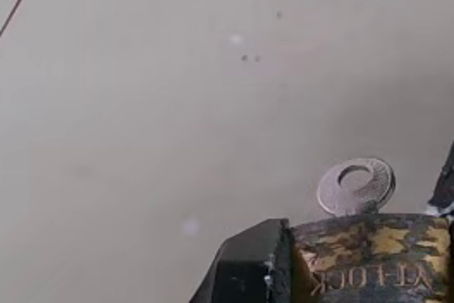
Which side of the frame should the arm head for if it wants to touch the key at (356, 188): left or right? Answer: right
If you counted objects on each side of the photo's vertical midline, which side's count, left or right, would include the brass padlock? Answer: right
